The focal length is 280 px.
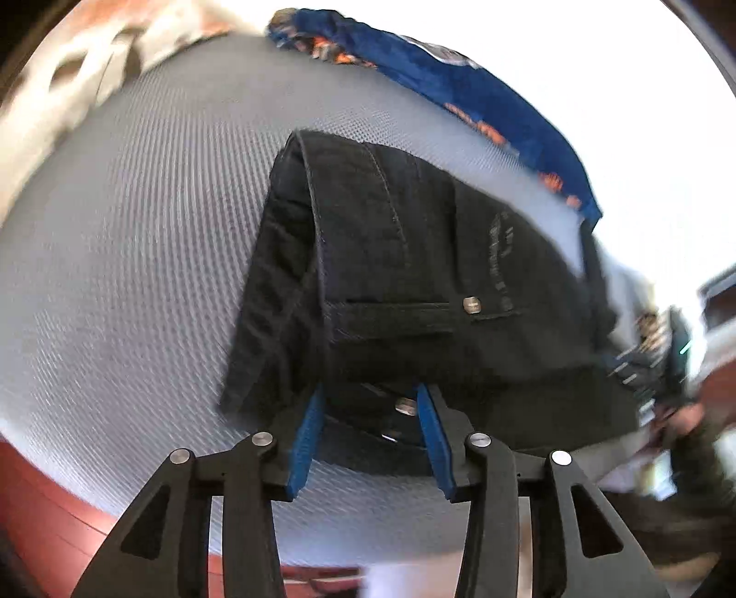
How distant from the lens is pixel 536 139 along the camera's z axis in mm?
421

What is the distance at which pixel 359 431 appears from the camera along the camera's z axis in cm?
15.5

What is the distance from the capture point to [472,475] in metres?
0.065

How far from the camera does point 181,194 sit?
166mm

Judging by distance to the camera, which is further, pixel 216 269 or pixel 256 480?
pixel 216 269

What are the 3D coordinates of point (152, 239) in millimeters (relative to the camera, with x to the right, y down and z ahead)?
(-148, -45, 146)

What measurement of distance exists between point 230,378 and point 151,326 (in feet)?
0.197

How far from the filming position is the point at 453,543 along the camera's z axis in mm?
161

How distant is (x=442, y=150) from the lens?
37.0 centimetres

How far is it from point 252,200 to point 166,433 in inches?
6.83

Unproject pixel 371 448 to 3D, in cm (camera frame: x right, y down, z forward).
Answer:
(0.1, 8.7, 16.0)

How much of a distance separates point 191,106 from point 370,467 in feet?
1.187

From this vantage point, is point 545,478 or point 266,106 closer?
point 545,478

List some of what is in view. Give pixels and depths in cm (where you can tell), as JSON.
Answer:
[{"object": "grey mesh mattress", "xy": [138, 230]}, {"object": "blue fleece blanket", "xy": [460, 88], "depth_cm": 35.8}]

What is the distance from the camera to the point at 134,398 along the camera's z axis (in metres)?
0.114

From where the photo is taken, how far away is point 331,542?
13.1 cm

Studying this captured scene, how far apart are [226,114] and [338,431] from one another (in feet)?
0.995

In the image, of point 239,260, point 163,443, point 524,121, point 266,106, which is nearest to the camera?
point 163,443
